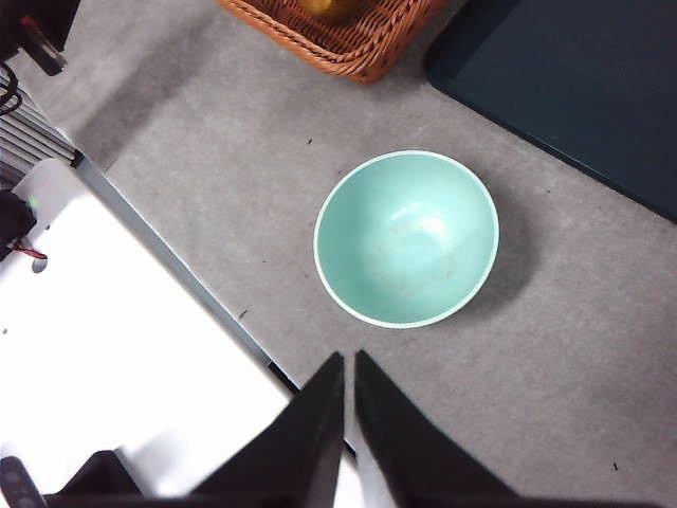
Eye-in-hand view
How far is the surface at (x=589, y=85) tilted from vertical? 89°.
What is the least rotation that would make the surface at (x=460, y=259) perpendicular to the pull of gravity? 41°.
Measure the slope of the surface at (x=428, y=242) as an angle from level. 8°.
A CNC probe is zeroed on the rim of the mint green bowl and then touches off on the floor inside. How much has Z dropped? 51mm.
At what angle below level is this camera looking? 65°.
